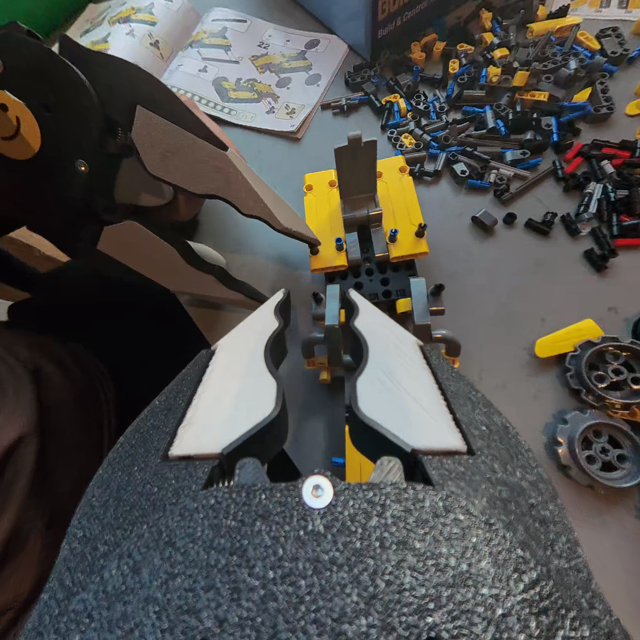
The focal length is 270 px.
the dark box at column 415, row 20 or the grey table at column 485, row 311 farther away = The dark box.
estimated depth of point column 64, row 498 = 22 cm.
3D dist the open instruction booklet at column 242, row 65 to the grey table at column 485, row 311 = 32 cm.
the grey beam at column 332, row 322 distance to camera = 14 cm.
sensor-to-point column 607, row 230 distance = 18 cm.
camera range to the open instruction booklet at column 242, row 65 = 27 cm.
